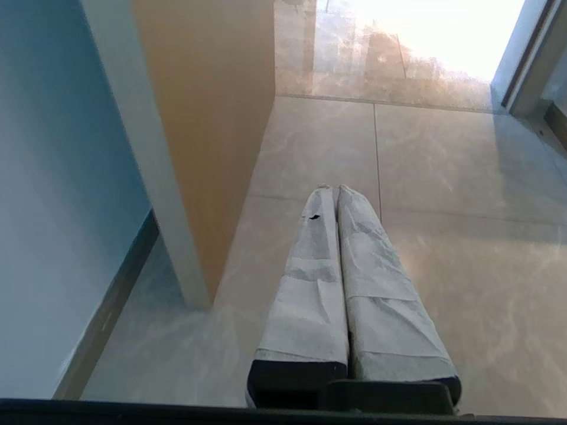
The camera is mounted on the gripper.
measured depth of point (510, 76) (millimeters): 1514
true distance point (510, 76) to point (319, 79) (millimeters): 786
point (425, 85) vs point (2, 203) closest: point (2, 203)
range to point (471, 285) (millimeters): 939
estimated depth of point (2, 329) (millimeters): 572
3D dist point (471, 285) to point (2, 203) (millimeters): 972
